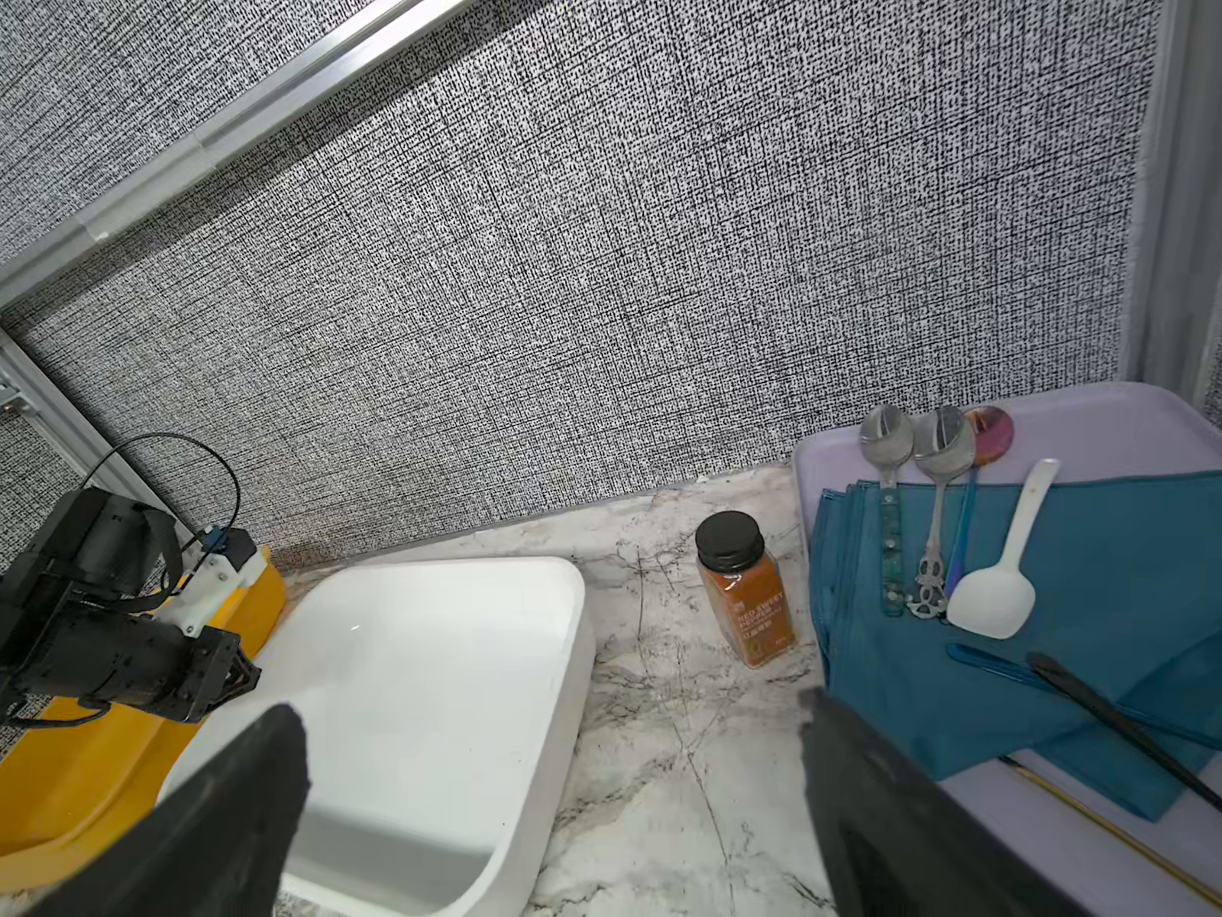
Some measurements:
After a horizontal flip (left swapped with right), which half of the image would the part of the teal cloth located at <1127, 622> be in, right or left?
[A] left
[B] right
[A] left
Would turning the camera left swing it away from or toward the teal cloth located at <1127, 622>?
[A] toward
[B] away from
[B] away from
